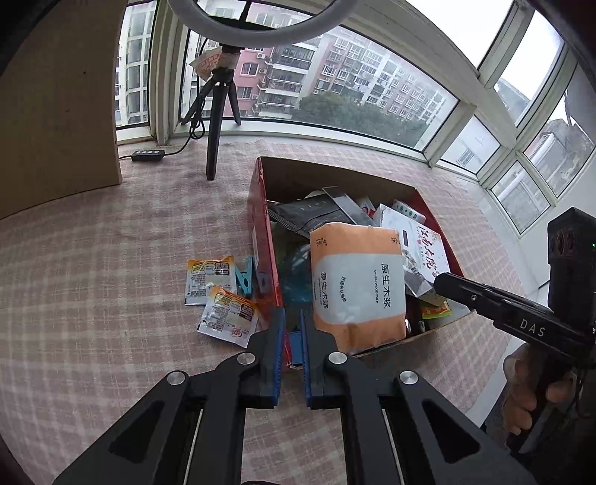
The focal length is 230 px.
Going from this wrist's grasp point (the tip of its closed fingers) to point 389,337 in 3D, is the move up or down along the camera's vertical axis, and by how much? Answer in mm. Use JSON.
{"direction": "down", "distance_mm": 41}

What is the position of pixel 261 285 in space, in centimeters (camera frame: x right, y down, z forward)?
(-3.5, 3.4, 24.3)

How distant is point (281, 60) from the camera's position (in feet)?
1.17

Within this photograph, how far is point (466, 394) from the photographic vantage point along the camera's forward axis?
0.891 ft

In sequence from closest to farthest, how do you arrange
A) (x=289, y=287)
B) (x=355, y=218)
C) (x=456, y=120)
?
(x=289, y=287)
(x=355, y=218)
(x=456, y=120)

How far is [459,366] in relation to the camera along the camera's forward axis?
30.2 centimetres

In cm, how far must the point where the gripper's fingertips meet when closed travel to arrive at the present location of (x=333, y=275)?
5.9

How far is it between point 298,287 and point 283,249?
4.7 centimetres

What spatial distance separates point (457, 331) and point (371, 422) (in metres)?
0.43

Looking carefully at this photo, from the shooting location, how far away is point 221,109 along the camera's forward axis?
29.5 centimetres

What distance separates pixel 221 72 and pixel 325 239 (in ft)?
0.97

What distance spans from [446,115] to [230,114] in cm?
74.3

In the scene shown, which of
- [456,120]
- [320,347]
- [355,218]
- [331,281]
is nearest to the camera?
[320,347]

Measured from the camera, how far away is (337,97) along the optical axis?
47.9 centimetres

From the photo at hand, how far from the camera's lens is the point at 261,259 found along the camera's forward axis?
235 millimetres

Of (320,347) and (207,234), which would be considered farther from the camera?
(207,234)

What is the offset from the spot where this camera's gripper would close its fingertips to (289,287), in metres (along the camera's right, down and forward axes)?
(-0.005, -0.001, 0.095)

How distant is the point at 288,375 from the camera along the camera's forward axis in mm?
233

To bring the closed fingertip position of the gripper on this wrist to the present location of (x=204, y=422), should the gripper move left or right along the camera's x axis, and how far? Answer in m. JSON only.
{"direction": "left", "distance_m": 0.025}

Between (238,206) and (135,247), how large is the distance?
16.8cm

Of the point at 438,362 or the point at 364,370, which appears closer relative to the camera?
the point at 364,370

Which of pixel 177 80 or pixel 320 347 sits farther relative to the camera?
pixel 177 80

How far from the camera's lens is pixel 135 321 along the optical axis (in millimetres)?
208

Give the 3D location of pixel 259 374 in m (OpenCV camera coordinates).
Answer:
(-0.013, 0.044, 0.074)

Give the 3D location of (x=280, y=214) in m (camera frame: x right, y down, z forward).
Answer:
(-0.016, -0.046, 0.263)

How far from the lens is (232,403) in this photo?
0.186 feet

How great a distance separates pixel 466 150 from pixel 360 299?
1.14m
